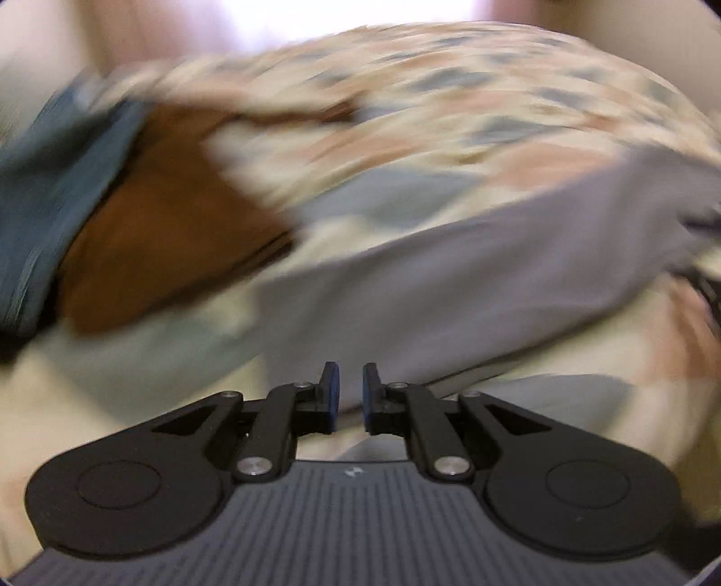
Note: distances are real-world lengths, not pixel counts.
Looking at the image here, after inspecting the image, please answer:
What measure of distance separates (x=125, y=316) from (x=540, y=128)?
0.591m

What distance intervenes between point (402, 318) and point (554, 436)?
17.4 centimetres

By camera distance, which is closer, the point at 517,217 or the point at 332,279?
the point at 332,279

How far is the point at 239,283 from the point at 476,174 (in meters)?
0.291

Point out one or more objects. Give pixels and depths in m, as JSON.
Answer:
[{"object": "patterned bedspread", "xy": [450, 112], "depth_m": 0.503}, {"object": "long grey garment", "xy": [450, 280], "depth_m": 0.248}, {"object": "brown garment", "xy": [157, 225], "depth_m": 0.252}]

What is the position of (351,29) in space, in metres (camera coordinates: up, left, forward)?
(1.026, 0.008, 1.050)

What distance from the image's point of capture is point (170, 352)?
8.75 inches

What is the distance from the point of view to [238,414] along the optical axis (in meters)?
0.084

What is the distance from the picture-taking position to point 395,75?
64.7cm

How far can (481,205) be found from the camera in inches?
12.63

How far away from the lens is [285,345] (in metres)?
0.232

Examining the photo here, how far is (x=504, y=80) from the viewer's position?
570 millimetres

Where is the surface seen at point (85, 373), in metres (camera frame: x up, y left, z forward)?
(-0.065, 0.206, 0.193)

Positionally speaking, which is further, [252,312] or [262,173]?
[262,173]

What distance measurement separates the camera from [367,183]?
357 mm

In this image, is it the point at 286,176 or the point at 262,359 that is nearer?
the point at 262,359

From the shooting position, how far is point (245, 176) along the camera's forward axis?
0.361m

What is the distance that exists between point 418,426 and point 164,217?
0.273 meters
